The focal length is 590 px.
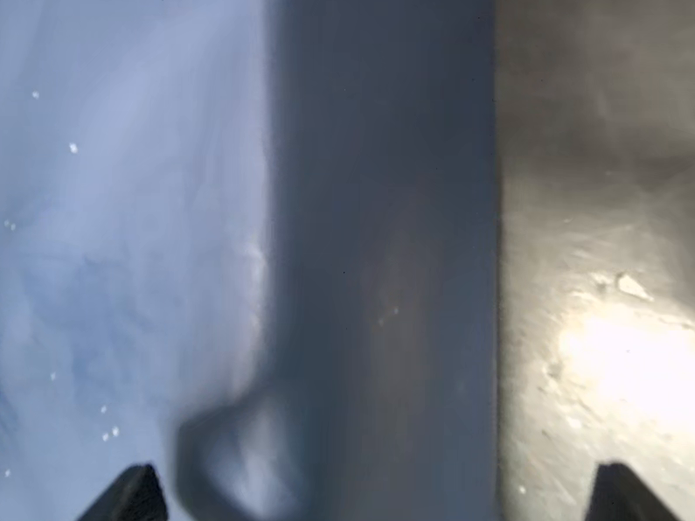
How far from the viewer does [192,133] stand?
0.262ft

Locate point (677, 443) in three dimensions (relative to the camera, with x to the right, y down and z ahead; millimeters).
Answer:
(73, 36, 133)

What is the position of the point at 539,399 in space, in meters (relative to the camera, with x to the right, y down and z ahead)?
(0.048, 0.031, 0.149)

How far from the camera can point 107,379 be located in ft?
0.367

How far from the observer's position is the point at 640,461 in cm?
13.9

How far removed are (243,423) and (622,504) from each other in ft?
0.186

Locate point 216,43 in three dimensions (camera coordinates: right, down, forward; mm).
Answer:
(-16, -26, 72)

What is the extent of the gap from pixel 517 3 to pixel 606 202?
0.045 meters

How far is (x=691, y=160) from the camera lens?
0.369 feet

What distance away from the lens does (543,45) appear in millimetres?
121

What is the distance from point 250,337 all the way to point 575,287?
81mm

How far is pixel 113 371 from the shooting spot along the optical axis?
0.110 meters

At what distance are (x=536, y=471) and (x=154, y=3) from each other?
13.6 cm

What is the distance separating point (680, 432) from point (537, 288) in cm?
4.0

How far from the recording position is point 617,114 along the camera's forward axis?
118 mm

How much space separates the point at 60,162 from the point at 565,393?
0.390 feet

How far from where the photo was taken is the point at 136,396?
0.351ft

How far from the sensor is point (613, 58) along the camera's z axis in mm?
114
